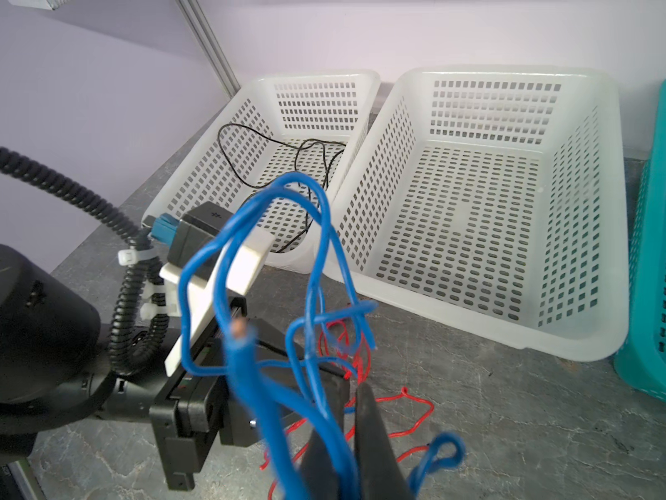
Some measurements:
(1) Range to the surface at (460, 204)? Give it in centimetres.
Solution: 39.0 centimetres
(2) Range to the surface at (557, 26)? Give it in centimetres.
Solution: 34.2 centimetres
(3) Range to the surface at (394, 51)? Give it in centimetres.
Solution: 47.8 centimetres
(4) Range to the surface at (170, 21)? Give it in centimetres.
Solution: 63.4 centimetres
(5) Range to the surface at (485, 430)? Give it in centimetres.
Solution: 26.9 centimetres
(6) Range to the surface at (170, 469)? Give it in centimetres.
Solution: 16.3 centimetres
